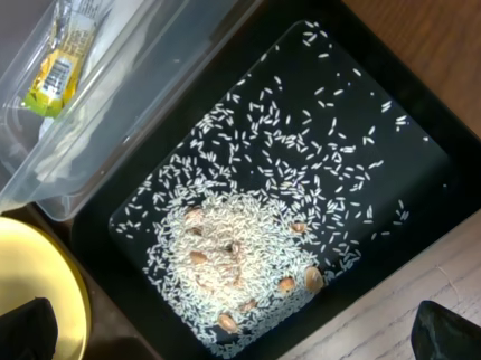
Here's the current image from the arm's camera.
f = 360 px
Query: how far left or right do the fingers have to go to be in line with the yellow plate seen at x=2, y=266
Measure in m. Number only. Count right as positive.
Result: -0.231
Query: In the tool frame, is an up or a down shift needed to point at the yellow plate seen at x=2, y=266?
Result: down
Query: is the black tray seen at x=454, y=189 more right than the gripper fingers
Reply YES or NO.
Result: YES
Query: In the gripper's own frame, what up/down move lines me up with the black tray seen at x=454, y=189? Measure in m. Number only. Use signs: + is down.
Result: 0.027
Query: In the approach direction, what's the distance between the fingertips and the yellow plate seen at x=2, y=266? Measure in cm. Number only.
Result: 23.0
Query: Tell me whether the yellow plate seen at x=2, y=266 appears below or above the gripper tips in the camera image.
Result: above
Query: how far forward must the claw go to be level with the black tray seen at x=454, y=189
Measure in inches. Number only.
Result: 6.4
